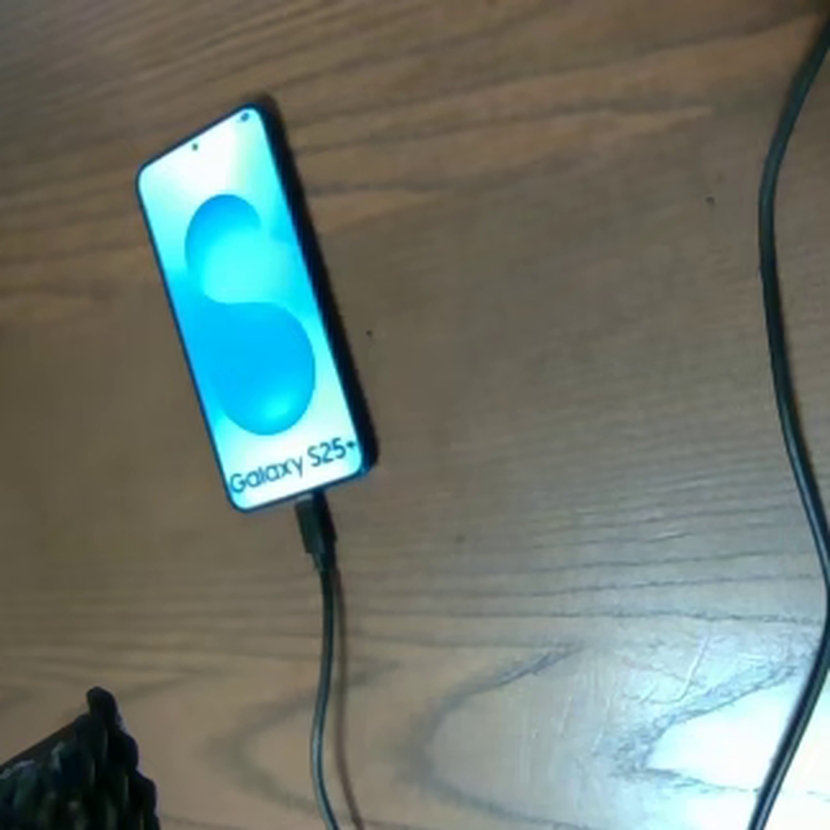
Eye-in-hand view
[request] How far off is the phone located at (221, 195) from the hand's fingertips?
A: 6.5 inches
B: 3.4 inches
C: 12.2 inches
D: 1.8 inches
[reply] C
